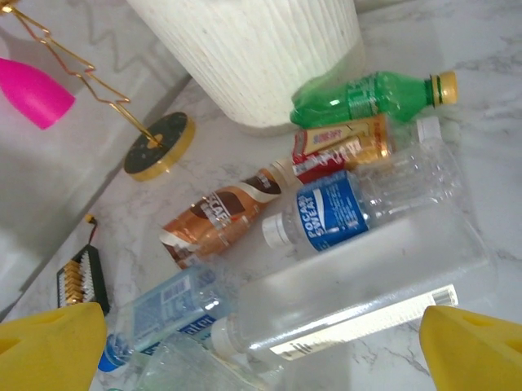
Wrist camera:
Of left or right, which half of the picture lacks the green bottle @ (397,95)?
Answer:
left
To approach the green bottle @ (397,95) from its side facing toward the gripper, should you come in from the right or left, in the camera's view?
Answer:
left
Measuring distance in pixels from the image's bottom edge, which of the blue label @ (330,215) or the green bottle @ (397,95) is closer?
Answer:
the blue label
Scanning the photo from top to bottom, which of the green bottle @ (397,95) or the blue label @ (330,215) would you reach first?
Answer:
the green bottle
